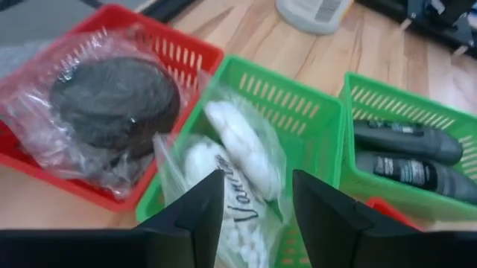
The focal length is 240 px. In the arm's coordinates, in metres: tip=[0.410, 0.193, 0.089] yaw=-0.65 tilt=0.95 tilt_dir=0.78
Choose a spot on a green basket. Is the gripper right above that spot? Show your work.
Green basket: pixel (283, 82)
Spot straight below the gripper: (247, 201)
Gap right in the image ≈ 0.036 m
Gap up in the image ≈ 0.113 m
Image right, in the arm's axes = (cos(yaw), sin(yaw)) = (cos(-0.65), sin(-0.65)) = (0.796, -0.605)
Image up, in the arm's axes = (-sin(yaw), cos(yaw)) = (0.605, 0.796)
Move = gap right · image right + gap up · image up = 0.036 · (0.796, -0.605) + 0.113 · (0.605, 0.796) = (0.097, 0.068) m
Target = tip + move = (0.410, 0.193) + (0.097, 0.068) = (0.507, 0.261) m
Length of the move = √(0.097² + 0.068²) = 0.118 m
Lined up (within 0.02 m)? 0.118 ≥ 0.02, so no
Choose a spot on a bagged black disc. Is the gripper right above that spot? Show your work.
Bagged black disc: pixel (112, 97)
Spot straight below the gripper: (247, 201)
Gap right in the image ≈ -0.095 m
Gap up in the image ≈ 0.074 m
Image right, in the arm's axes = (cos(yaw), sin(yaw)) = (cos(-0.65), sin(-0.65)) = (0.796, -0.605)
Image up, in the arm's axes = (-sin(yaw), cos(yaw)) = (0.605, 0.796)
Move = gap right · image right + gap up · image up = -0.095 · (0.796, -0.605) + 0.074 · (0.605, 0.796) = (-0.031, 0.116) m
Target = tip + move = (0.410, 0.193) + (-0.031, 0.116) = (0.379, 0.309) m
Length of the move = √((-0.031)² + 0.116²) = 0.120 m
Lined up (within 0.02 m)? 0.120 ≥ 0.02, so no
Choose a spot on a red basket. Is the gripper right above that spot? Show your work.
Red basket: pixel (186, 45)
Spot straight below the gripper: (247, 201)
Gap right in the image ≈ -0.052 m
Gap up in the image ≈ 0.144 m
Image right, in the arm's axes = (cos(yaw), sin(yaw)) = (cos(-0.65), sin(-0.65)) = (0.796, -0.605)
Image up, in the arm's axes = (-sin(yaw), cos(yaw)) = (0.605, 0.796)
Move = gap right · image right + gap up · image up = -0.052 · (0.796, -0.605) + 0.144 · (0.605, 0.796) = (0.046, 0.146) m
Target = tip + move = (0.410, 0.193) + (0.046, 0.146) = (0.456, 0.339) m
Length of the move = √(0.046² + 0.146²) = 0.153 m
Lined up (within 0.02 m)? 0.153 ≥ 0.02, so no
